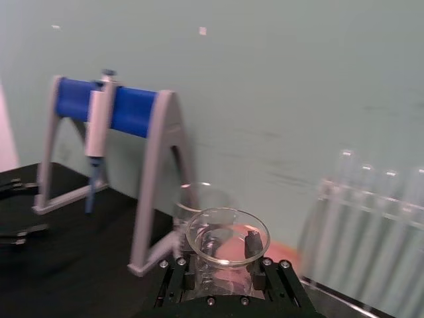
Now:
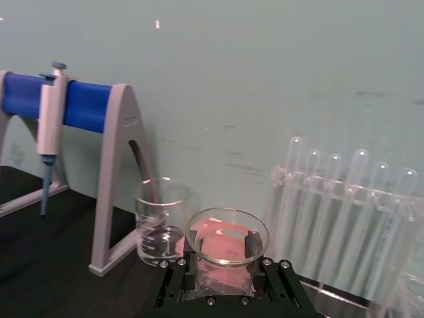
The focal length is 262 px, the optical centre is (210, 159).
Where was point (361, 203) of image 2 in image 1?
[418, 225]
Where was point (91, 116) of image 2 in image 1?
[137, 122]
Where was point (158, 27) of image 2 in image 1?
[202, 33]
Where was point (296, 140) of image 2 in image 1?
[346, 153]
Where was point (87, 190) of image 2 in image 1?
[128, 190]
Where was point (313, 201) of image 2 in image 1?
[361, 218]
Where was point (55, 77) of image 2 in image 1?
[105, 84]
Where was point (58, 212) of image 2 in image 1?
[100, 210]
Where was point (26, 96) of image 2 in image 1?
[78, 100]
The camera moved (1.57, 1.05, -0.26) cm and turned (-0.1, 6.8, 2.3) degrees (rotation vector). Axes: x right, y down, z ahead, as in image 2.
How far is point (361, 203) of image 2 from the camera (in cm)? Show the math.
Match in image 1: (418, 225)
Lens distortion: small
Corrected for the turn = (418, 225) rotated by (0.1, -6.8, -2.3) degrees = (374, 212)
Shift in x = 374 - 361 = 13 px
Pixels from centre = 374 - 210 = 164 px
Depth = (focal length * move right - pixels from centre * move ahead) / shift = (262 * 1.57 - 164 * (-0.26)) / 13 = (411.34 - (-42.64)) / 13 = 453.98 / 13 = 34.9 cm
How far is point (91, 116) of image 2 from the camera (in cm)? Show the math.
Match in image 1: (137, 122)
Lens distortion: small
Corrected for the turn = (137, 122) rotated by (0.1, -6.8, -2.3) degrees = (101, 124)
Shift in x = 101 - 91 = 10 px
Pixels from centre = 101 - 210 = -109 px
Depth = (focal length * move right - pixels from centre * move ahead) / shift = (262 * 1.57 - (-109) * (-0.26)) / 10 = (411.34 - 28.34) / 10 = 383 / 10 = 38.3 cm
